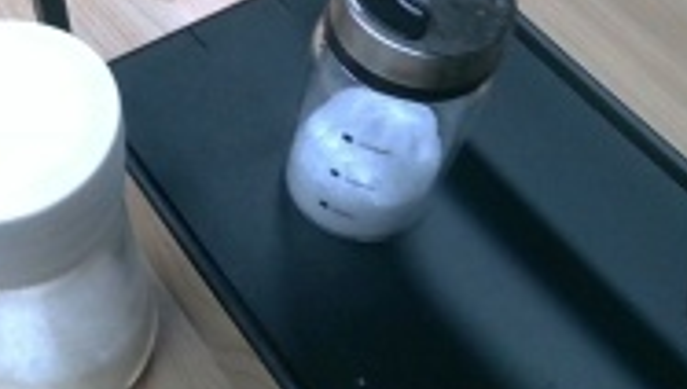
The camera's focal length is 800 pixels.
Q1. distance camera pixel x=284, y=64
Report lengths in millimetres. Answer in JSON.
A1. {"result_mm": 351}

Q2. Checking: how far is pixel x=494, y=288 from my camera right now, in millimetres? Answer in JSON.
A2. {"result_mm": 312}

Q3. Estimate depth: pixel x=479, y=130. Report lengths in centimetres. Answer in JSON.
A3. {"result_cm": 35.1}

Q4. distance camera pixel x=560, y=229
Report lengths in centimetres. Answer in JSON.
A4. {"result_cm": 33.1}

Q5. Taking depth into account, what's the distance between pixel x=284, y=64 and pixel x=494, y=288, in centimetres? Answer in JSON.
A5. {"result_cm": 12.9}

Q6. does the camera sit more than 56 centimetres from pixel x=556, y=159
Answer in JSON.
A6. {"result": false}

